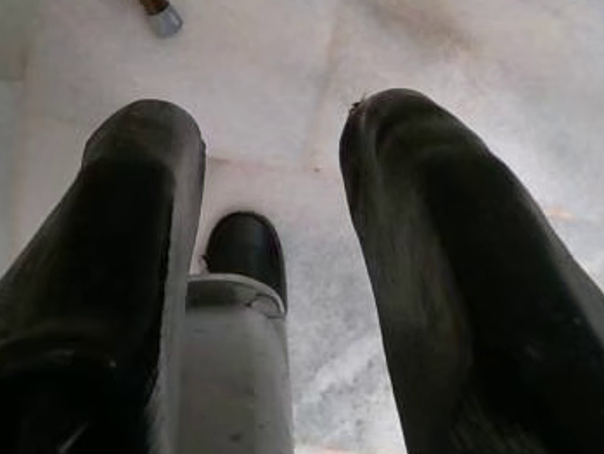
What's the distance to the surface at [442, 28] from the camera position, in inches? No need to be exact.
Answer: 25
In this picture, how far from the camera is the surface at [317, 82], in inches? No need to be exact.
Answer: 25
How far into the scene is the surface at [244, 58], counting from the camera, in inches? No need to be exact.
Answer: 25
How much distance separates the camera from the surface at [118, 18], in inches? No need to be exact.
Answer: 25
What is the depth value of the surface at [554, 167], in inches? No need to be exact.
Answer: 26
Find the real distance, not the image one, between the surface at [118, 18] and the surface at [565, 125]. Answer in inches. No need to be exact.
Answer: 17
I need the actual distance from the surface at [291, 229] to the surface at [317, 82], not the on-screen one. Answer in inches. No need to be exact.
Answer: 5
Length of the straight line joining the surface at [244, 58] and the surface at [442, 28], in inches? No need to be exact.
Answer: 7
